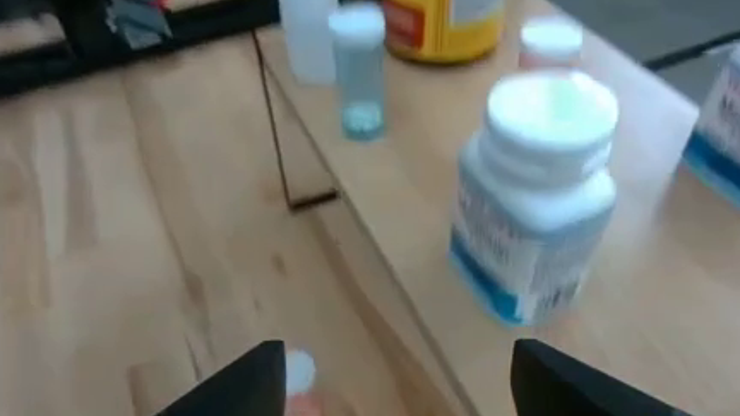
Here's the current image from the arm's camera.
Question: What's the small white-capped bottle at (537, 184)'s width? Use centimetres. Digits only.
Answer: 4.9

Question: The large white bottle at (304, 12) — depth? Use centimetres. Digits only.
Answer: 30.3

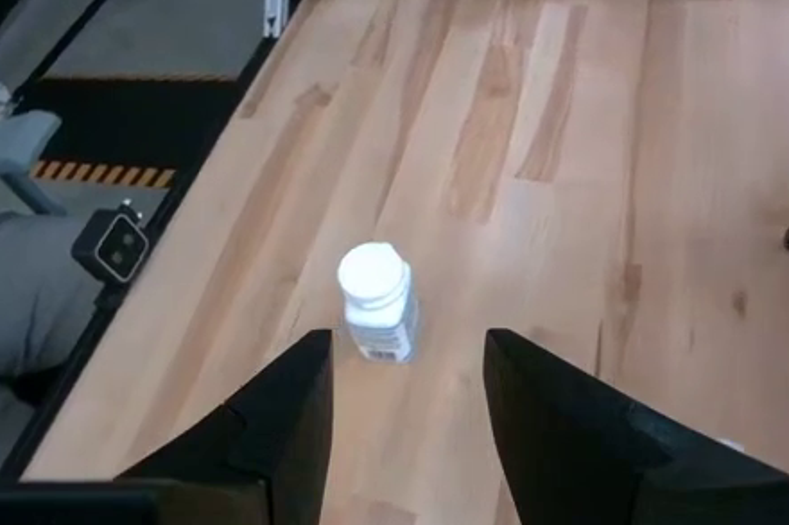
Question: What's the white cap's width? Use centimetres. Digits only.
Answer: 4.0

Question: The white bottle — depth? Use centimetres. Digits only.
Answer: 35.0

